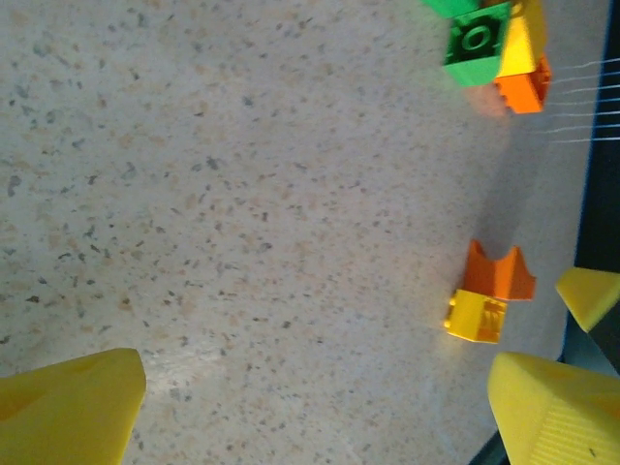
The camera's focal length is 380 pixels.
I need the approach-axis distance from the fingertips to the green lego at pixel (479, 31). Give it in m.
0.174 m
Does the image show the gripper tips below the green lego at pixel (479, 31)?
yes
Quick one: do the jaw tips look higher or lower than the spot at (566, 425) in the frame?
higher
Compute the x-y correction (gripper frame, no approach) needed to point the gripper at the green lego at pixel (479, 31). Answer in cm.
9.1 cm to the right, 7.8 cm up
